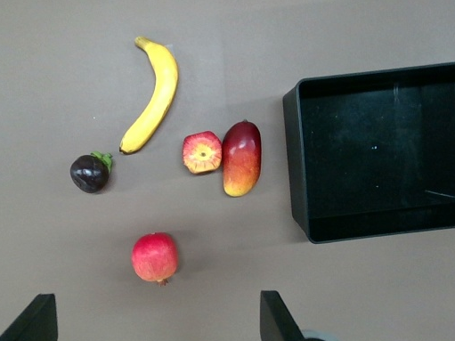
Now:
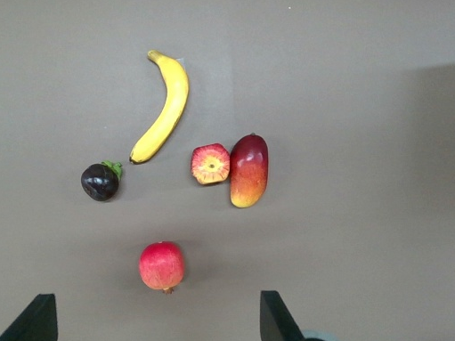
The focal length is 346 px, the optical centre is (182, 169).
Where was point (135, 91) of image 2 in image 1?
[124, 79]
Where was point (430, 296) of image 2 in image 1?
[429, 282]
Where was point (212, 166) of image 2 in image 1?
[203, 154]
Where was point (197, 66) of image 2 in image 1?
[186, 52]
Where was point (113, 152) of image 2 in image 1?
[103, 143]
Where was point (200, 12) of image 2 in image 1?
out of view
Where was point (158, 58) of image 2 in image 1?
[145, 44]
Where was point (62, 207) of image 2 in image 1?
[53, 199]
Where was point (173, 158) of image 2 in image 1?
[164, 147]
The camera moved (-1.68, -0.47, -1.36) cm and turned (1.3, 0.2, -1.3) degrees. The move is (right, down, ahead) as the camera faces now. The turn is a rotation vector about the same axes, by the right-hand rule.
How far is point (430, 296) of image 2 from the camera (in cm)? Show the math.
Same point in image 1: (429, 282)
Lens distortion: small
Corrected for the turn = (429, 282) rotated by (-1.3, -0.2, 1.3) degrees = (426, 296)
Parallax in x = 426 - 430 = -4 px, too small to triangulate
Depth by eye: about 62.5 cm
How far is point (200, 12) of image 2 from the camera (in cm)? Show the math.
Same point in image 1: out of view, so can't triangulate
Depth by eye: about 58.3 cm
